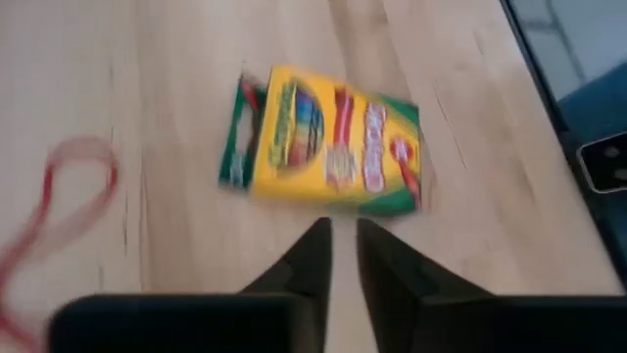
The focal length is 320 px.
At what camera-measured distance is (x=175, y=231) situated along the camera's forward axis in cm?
16.1

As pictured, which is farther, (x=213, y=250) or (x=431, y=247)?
(x=431, y=247)

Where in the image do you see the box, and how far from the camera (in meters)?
(323, 142), 0.170 meters

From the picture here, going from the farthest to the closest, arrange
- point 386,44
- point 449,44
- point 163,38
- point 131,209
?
1. point 449,44
2. point 386,44
3. point 163,38
4. point 131,209

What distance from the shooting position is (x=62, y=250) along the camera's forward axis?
0.144 meters

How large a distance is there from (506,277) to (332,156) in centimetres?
15.3

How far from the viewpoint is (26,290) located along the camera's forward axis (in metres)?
0.135

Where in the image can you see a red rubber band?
(59, 196)

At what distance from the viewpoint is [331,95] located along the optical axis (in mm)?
181

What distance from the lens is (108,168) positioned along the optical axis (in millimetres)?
160

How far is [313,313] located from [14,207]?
162mm

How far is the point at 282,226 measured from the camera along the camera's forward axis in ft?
0.588

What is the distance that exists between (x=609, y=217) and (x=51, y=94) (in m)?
0.402

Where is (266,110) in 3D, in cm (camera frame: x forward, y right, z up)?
(17.0, -2.6, 3.7)

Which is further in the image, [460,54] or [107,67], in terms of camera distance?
[460,54]

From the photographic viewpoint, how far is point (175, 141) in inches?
6.90

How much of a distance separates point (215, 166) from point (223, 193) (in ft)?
0.055

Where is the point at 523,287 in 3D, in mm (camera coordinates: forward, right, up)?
(218, 144, -75)

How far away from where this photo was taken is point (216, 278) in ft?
0.525
